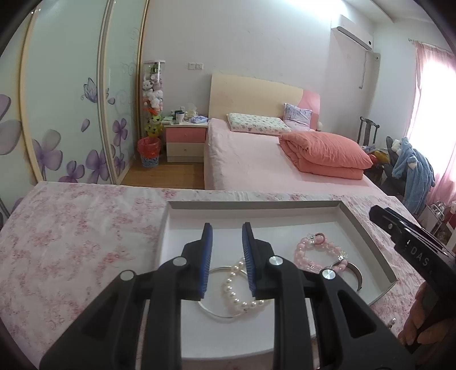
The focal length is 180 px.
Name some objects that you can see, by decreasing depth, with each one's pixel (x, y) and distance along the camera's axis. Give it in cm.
- white floral pillow: [302, 117]; 195.6 cm
- pink white nightstand: [185, 141]; 182.3 cm
- white floral pillow: [275, 126]; 173.5 cm
- red trash bin: [148, 148]; 168.4 cm
- folded pink quilt: [294, 151]; 128.0 cm
- pink bed: [237, 161]; 116.1 cm
- white shallow box: [282, 224]; 27.7 cm
- pink bead bracelet: [318, 241]; 23.9 cm
- silver bangle: [350, 265]; 20.0 cm

